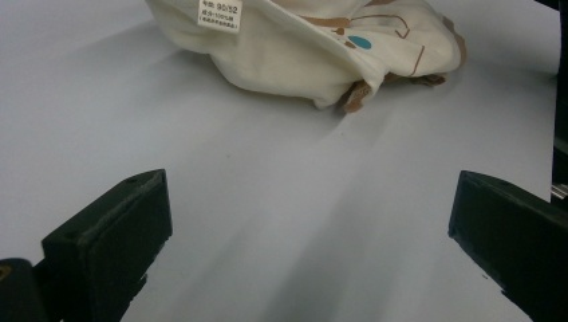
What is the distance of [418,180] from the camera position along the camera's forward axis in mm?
178

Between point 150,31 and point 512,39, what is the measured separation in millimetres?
367

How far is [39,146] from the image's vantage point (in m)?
0.141

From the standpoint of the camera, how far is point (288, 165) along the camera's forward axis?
16.4cm

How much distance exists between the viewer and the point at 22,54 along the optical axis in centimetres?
17.2

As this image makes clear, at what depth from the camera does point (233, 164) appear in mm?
158

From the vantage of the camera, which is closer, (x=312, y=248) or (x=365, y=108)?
(x=312, y=248)

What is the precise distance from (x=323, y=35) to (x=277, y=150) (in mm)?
67

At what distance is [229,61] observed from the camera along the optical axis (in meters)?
0.170

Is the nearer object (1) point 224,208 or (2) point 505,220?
(2) point 505,220

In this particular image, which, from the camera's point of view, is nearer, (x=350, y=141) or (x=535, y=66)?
(x=350, y=141)

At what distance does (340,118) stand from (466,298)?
0.397ft

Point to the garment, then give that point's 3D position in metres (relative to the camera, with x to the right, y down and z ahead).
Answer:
(300,46), at (0.009, -0.065, 0.164)

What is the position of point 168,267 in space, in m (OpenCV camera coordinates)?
(-0.049, 0.045, 0.122)

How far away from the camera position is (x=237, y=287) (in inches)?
4.86

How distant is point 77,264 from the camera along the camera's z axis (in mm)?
53

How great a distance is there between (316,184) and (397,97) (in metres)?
0.109

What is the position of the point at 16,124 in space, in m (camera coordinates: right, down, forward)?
(-0.135, -0.019, 0.146)
